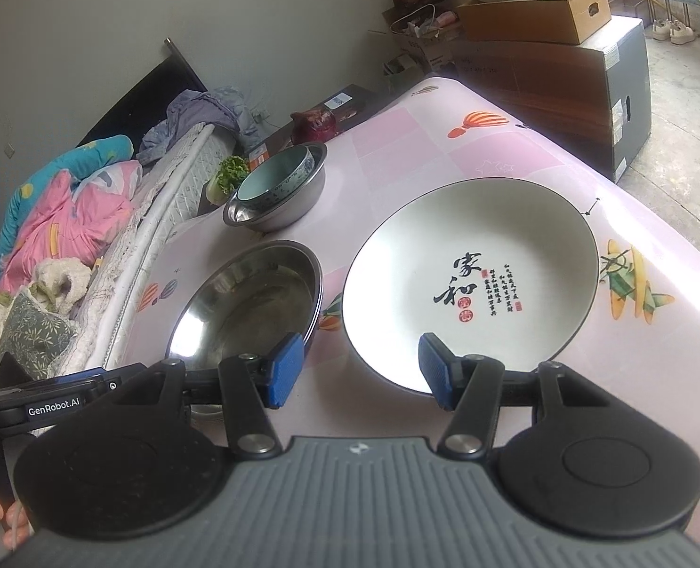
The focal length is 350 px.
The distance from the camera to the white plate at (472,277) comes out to 251 millimeters.
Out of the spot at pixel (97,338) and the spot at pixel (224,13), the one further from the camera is the spot at pixel (224,13).
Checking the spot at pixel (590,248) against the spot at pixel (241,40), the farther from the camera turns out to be the spot at pixel (241,40).
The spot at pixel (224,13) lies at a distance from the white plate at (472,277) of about 1936 millimeters.
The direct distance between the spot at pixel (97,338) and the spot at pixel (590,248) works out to 723 millimeters.
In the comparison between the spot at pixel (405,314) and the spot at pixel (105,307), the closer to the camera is the spot at pixel (405,314).
